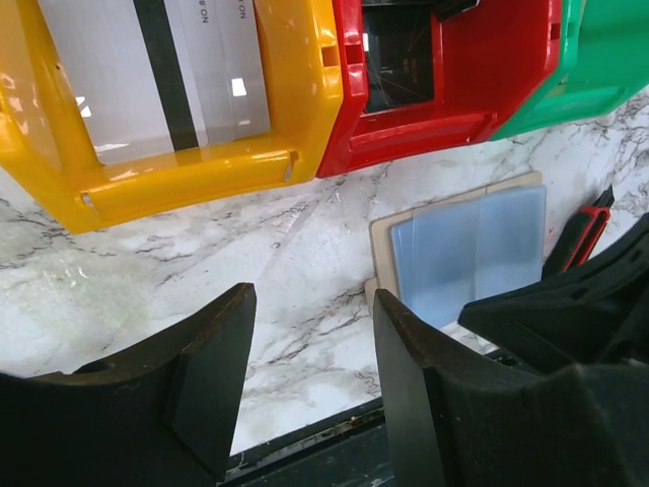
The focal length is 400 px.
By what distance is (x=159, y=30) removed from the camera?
0.180 m

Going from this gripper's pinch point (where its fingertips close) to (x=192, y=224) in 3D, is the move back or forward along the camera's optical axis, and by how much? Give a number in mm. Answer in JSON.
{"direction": "forward", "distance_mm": 78}

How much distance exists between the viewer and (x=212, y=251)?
0.236 metres

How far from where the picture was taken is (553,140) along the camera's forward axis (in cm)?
32.4

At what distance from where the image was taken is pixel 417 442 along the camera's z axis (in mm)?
72

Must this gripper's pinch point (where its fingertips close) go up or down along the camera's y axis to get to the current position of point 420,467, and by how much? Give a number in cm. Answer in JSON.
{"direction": "down", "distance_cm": 2.1}

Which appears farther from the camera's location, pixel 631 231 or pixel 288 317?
pixel 288 317

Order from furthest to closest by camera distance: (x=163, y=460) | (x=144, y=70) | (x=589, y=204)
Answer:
(x=589, y=204)
(x=144, y=70)
(x=163, y=460)

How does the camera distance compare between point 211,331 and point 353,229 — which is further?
point 353,229

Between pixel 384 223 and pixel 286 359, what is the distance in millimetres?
118

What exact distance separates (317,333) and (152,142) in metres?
0.164

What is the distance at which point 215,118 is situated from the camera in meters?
0.208

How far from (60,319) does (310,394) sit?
0.173m

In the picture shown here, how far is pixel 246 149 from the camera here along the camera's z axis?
19.5 cm

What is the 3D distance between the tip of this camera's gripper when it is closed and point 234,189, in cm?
7.8

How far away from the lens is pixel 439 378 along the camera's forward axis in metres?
0.067

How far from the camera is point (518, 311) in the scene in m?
0.232

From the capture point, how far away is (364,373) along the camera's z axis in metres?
0.314

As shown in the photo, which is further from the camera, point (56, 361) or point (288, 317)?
point (288, 317)

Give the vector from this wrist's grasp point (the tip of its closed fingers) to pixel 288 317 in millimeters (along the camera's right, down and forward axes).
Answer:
(-20, 28, 122)

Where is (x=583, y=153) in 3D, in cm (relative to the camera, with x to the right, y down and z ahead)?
(22.4, -8.3, 34.3)

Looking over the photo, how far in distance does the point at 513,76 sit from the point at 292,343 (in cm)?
21.3

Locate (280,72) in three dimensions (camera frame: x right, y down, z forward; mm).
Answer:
(-22, -84, 190)

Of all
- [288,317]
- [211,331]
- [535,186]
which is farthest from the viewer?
[535,186]

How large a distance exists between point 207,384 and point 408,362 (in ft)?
0.152

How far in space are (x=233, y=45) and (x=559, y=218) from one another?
310mm

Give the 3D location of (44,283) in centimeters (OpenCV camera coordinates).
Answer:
(-14.8, 1.8, 20.5)
